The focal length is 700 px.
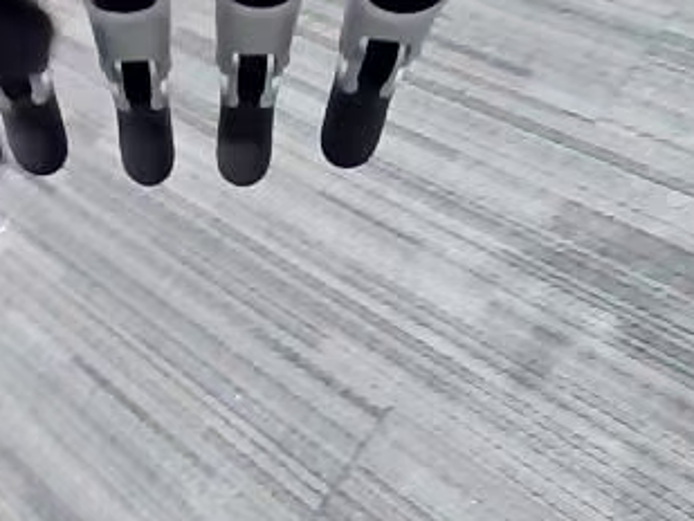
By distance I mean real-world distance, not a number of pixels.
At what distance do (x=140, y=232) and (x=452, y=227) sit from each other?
0.995ft

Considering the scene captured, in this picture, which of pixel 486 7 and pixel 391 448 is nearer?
pixel 391 448

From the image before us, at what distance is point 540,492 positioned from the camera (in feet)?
1.77

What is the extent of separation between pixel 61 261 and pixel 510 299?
0.43 meters

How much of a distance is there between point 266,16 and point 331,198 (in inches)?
20.54

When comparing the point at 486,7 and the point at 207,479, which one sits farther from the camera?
the point at 486,7

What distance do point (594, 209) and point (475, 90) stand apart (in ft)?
0.52

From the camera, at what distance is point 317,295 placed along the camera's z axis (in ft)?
2.07

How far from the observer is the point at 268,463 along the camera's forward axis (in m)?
0.57

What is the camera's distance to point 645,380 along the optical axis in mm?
562

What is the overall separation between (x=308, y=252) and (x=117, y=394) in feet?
0.72

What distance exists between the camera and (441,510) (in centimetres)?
54.4

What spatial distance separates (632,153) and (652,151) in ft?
0.05

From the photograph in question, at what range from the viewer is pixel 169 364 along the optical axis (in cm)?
61.9

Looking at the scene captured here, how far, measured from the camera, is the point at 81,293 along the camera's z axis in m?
0.67

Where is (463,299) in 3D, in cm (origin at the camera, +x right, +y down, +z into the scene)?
(9.5, 3.4, 60.7)

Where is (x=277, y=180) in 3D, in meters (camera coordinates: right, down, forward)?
(-0.069, -0.077, 0.690)

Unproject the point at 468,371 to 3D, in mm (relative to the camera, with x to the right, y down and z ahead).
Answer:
(96, 91, 582)

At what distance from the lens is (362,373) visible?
59.5 cm

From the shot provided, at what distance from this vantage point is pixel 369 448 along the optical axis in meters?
0.57
